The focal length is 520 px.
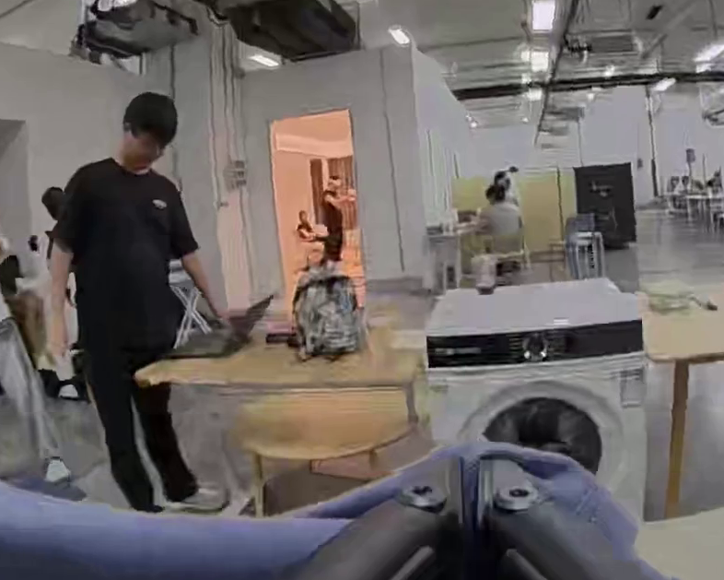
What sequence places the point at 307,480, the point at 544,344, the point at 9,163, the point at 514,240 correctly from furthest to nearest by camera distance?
the point at 514,240
the point at 9,163
the point at 307,480
the point at 544,344

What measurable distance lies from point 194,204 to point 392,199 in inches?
96.79

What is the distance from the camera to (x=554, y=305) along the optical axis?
149.4 cm

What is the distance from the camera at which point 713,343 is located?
1.20 meters

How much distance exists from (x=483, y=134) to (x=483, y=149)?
0.25 metres

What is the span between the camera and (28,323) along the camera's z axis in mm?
4434

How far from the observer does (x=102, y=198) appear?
5.686ft

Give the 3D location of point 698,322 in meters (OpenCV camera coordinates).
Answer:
(1.027, 0.122, 1.387)

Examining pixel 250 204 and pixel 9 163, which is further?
pixel 250 204

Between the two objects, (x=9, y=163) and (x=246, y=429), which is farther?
(x=9, y=163)

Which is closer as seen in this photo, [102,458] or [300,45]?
[102,458]

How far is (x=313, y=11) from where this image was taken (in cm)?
504.1

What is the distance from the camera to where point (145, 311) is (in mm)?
1813

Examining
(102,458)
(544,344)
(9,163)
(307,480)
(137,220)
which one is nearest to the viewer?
(544,344)

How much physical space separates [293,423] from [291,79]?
558.3cm

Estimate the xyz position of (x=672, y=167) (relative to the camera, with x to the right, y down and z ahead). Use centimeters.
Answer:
(463.5, -180.4, 674.7)

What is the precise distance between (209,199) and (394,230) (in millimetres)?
2307

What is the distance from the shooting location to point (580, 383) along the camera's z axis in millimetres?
1273

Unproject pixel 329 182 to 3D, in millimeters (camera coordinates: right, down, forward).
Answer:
(-454, -1410, 6851)

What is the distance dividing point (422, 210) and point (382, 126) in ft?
3.80

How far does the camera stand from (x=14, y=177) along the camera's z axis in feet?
14.86

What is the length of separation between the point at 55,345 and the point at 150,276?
42.6 cm

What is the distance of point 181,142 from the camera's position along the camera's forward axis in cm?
619.1
